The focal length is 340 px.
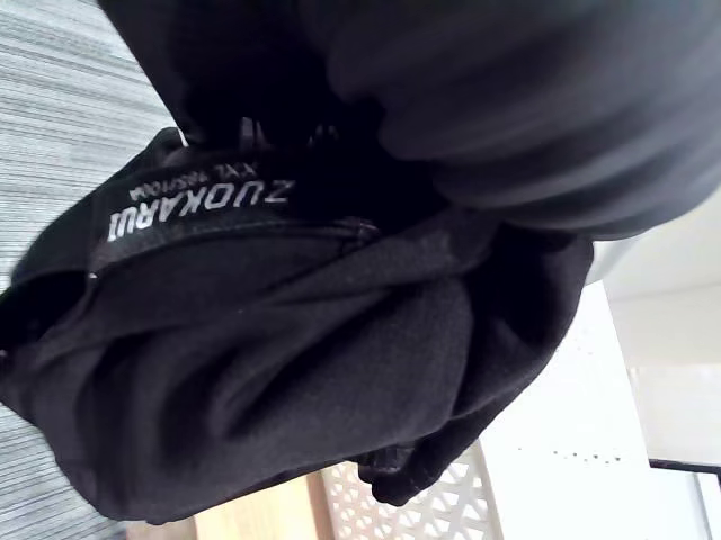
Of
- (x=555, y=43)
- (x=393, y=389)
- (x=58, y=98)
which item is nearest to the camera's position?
(x=555, y=43)

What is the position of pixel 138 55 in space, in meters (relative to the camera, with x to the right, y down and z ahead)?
(-0.046, -0.045, 0.068)

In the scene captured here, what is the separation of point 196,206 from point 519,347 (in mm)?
76

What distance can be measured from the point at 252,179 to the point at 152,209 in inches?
0.85

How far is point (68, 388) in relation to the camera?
67mm

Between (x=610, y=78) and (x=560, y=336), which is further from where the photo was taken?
(x=560, y=336)

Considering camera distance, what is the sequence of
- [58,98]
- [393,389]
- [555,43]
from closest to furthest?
[555,43] → [393,389] → [58,98]

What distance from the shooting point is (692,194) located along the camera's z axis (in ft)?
0.202

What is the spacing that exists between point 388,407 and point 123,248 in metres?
0.065

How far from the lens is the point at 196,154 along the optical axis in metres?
0.076

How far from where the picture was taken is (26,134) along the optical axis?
0.518m

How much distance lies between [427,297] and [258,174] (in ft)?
0.147

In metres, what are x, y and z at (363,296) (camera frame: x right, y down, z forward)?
(-0.001, 0.003, 0.071)

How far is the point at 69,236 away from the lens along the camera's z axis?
0.077m

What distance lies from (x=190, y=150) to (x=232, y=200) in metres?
0.018

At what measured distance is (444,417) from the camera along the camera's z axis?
0.076 metres

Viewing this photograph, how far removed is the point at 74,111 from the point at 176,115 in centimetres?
70.3

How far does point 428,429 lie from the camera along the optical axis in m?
0.076

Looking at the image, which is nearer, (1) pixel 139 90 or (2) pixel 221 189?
(2) pixel 221 189

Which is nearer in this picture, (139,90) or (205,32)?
(205,32)

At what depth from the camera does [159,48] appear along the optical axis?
0.217 ft

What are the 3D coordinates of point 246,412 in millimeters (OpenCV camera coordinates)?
(-25, 27, 70)

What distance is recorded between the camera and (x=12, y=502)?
428mm
